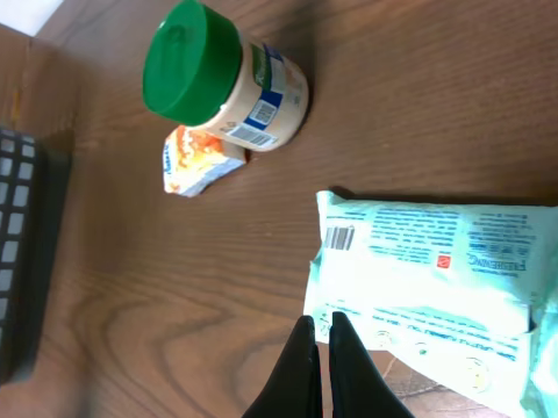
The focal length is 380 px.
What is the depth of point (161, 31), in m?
0.22
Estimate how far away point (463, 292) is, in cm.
14.7
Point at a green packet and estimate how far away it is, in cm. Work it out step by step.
Location: (445, 276)
Endpoints: (434, 379), (455, 204)
Size in pixels = sqrt((455 - 434)^2 + (379 - 204)^2) = 176 px
True size ≈ 7.2 cm
Distance = focal length * true size / size in pixels = 380 * 7.2 / 176 = 15.5 cm
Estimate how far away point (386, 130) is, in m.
0.21
